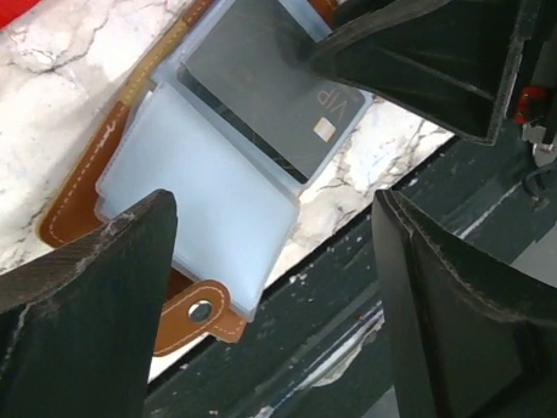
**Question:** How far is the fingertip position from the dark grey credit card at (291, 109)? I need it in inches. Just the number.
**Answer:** 3.9

